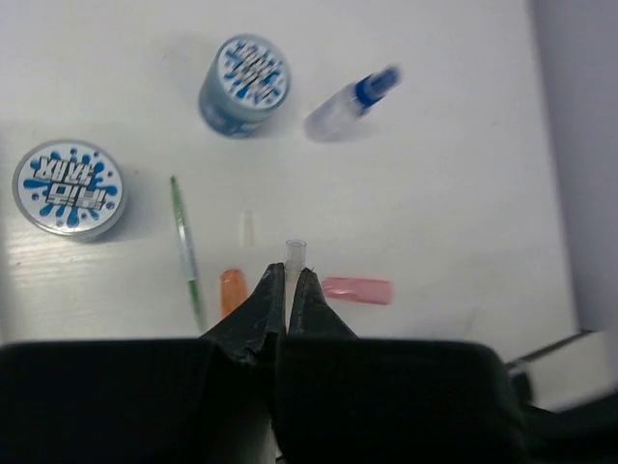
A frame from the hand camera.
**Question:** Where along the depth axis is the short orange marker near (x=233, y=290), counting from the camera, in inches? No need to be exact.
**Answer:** 13 in.

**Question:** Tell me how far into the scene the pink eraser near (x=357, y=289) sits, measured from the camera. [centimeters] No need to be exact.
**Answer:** 40 cm.

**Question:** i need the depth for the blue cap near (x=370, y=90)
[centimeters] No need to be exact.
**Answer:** 31 cm.

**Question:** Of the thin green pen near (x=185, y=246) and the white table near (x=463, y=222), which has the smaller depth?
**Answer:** The thin green pen.

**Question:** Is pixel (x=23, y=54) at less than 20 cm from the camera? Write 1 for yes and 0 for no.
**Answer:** 0

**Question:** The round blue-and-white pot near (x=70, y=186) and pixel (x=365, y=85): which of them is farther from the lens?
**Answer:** Pixel (x=365, y=85).

